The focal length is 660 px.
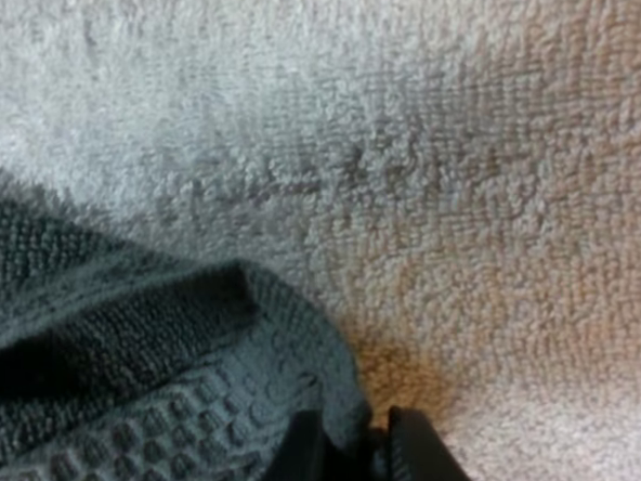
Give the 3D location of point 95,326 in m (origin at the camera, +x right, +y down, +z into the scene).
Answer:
(-0.049, 0.019, 0.143)

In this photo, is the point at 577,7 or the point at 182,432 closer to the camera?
the point at 577,7

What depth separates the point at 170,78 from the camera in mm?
131

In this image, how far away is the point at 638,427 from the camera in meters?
0.147

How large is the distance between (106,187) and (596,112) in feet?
0.324

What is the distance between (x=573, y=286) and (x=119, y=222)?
9.7 cm

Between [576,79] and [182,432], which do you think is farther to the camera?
[182,432]

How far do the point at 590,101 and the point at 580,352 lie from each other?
2.12 inches

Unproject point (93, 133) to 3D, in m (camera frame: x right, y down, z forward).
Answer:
(-0.047, -0.022, 0.138)

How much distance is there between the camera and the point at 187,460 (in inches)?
5.70

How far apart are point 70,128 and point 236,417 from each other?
0.071 m

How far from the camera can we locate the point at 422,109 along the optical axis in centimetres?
12.6

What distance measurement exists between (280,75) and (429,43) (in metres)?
0.028

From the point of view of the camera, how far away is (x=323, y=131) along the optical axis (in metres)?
0.131

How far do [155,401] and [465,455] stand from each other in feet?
0.240

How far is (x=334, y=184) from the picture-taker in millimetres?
135

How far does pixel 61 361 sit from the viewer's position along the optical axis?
143 millimetres

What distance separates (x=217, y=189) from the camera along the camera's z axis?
0.138 metres

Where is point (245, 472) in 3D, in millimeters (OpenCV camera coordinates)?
(-16, 50, 142)

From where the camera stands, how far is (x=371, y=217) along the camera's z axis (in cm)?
13.6

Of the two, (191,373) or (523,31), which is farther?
(191,373)
